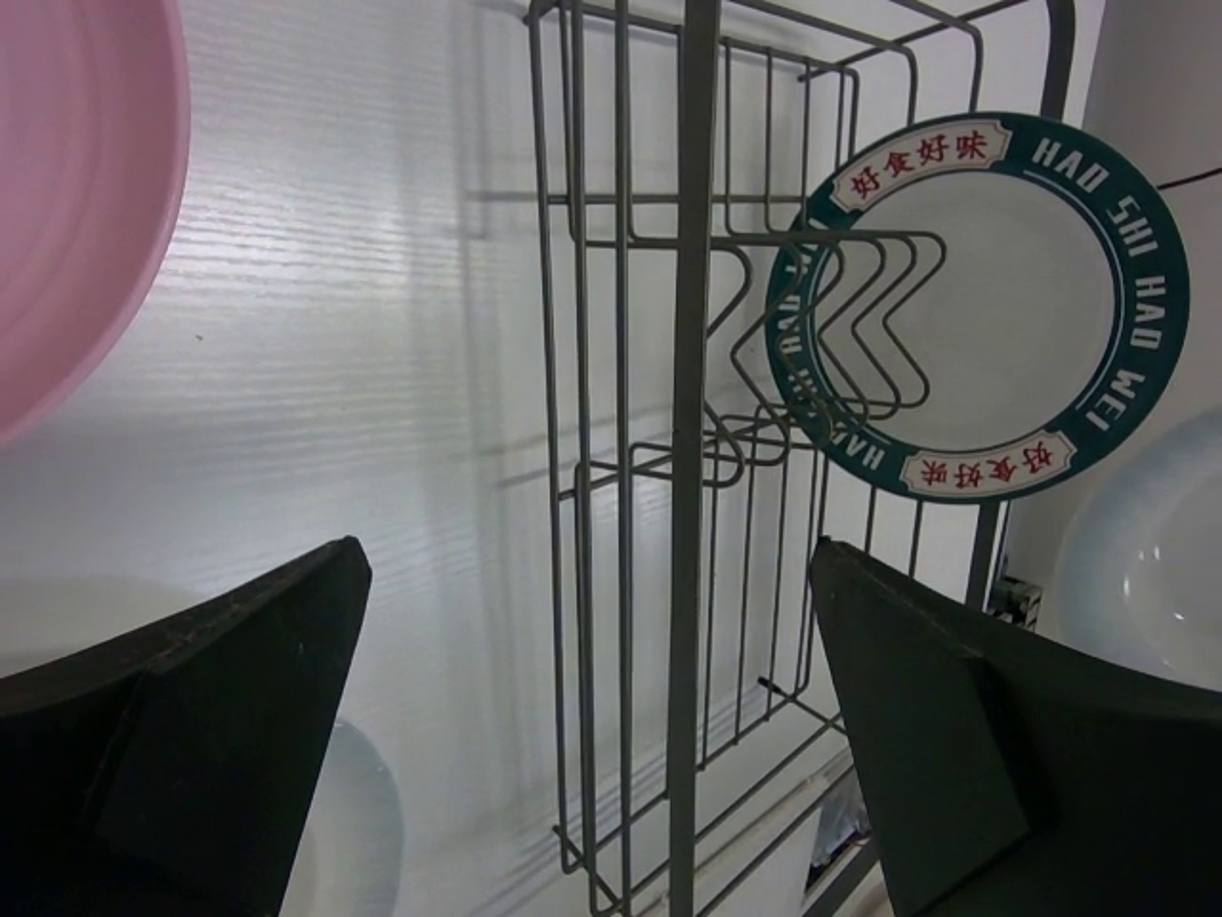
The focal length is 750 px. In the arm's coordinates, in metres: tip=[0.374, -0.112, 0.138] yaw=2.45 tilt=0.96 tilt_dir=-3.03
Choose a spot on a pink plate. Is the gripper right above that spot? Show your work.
Pink plate: at (96, 100)
Where the gripper would land: (309, 450)
Error right in the picture ≈ -0.046 m
Error up in the picture ≈ 0.095 m
Picture right, in the arm's axes = (cos(yaw), sin(yaw)) = (cos(2.45), sin(2.45)) = (-0.770, 0.638)
Picture up, in the arm's axes = (-sin(yaw), cos(yaw)) = (-0.638, -0.770)
Move = error right * picture right + error up * picture up = -0.046 * (-0.770, 0.638) + 0.095 * (-0.638, -0.770) = (-0.025, -0.102) m
New position = tip + move = (0.374, -0.112) + (-0.025, -0.102) = (0.349, -0.214) m
Length of the move = sqrt((-0.025)^2 + (-0.102)^2) = 0.105 m
Lined up (within 0.02 m)? 0.105 >= 0.02, so no
